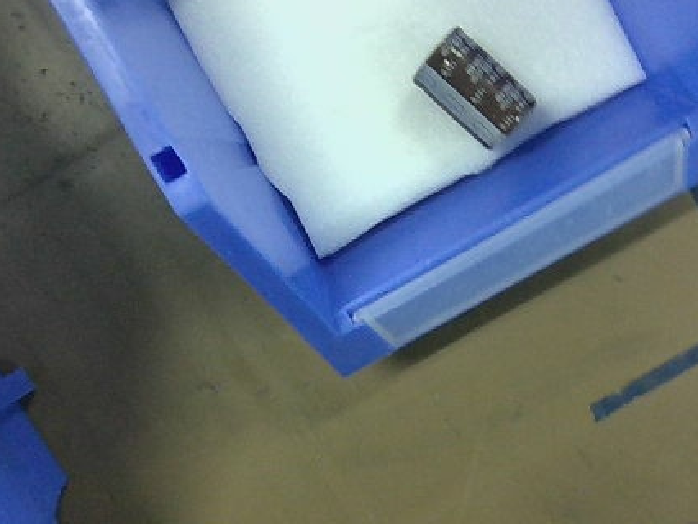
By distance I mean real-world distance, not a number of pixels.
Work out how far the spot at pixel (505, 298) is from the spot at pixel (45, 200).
approx. 24.0 centimeters
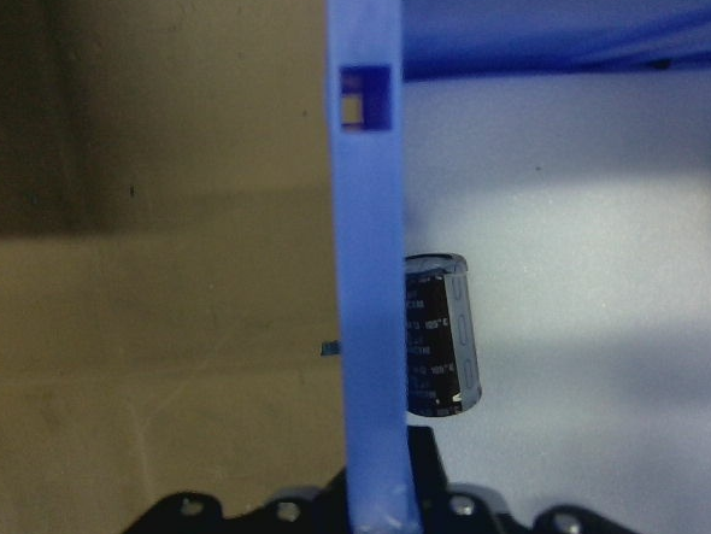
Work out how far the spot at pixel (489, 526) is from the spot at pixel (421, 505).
approx. 1.7 centimeters
